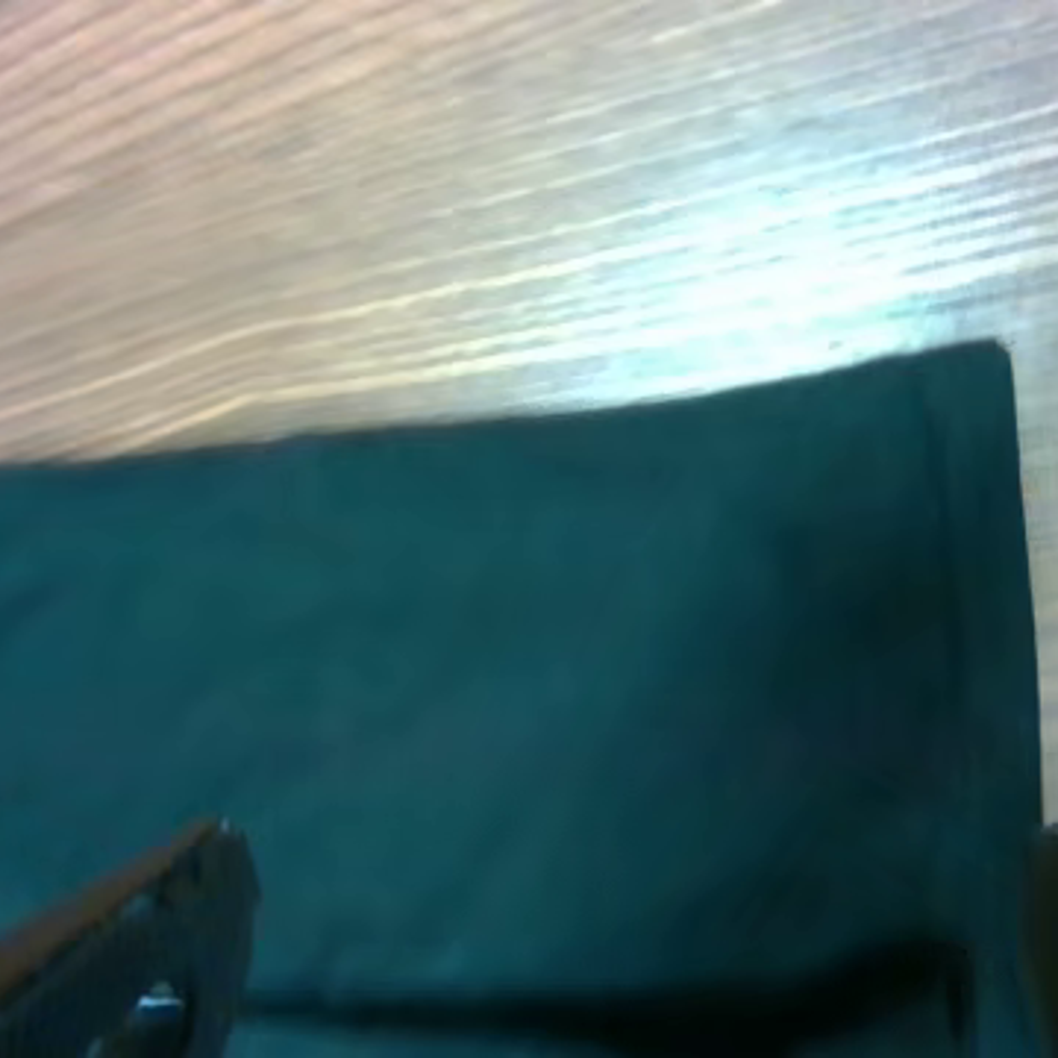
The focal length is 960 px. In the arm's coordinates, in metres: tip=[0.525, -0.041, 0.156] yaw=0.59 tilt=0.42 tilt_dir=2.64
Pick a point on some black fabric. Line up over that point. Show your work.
Black fabric: at (577, 671)
Where the gripper would land: (756, 619)
Offset right in the picture ≈ -0.051 m
Offset up in the picture ≈ -0.018 m
Picture right, in the arm's axes = (cos(yaw), sin(yaw)) = (cos(0.59), sin(0.59)) = (0.831, 0.556)
Picture up, in the arm's axes = (-sin(yaw), cos(yaw)) = (-0.556, 0.831)
Move = offset right * picture right + offset up * picture up = -0.051 * (0.831, 0.556) + (-0.018) * (-0.556, 0.831) = (-0.032, -0.043) m
Target = tip + move = (0.525, -0.041) + (-0.032, -0.043) = (0.493, -0.084) m
Distance to move = sqrt((-0.032)^2 + (-0.043)^2) = 0.054 m
Already lined up (within 0.02 m)? 0.054 >= 0.02, so no
